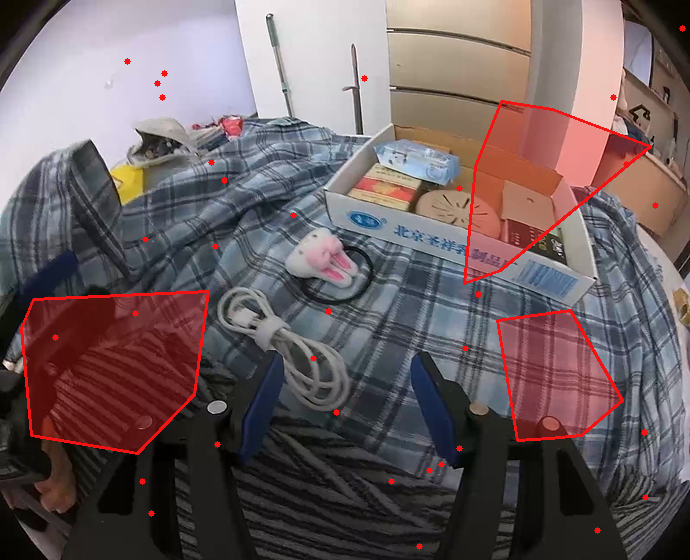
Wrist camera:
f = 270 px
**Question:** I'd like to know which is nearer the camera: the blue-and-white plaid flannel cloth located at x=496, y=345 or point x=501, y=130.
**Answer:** blue-and-white plaid flannel cloth located at x=496, y=345

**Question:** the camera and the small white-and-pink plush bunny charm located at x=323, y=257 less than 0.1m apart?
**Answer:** no

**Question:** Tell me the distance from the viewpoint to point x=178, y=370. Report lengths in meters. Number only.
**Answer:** 0.132

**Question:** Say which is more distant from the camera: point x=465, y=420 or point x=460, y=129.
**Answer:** point x=460, y=129

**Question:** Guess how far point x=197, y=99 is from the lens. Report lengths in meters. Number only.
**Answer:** 2.026

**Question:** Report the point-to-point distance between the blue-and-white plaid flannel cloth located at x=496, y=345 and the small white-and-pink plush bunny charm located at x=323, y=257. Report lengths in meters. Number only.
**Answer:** 0.139

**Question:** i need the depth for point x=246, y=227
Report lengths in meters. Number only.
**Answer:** 0.235

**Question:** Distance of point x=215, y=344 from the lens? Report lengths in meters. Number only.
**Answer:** 0.171

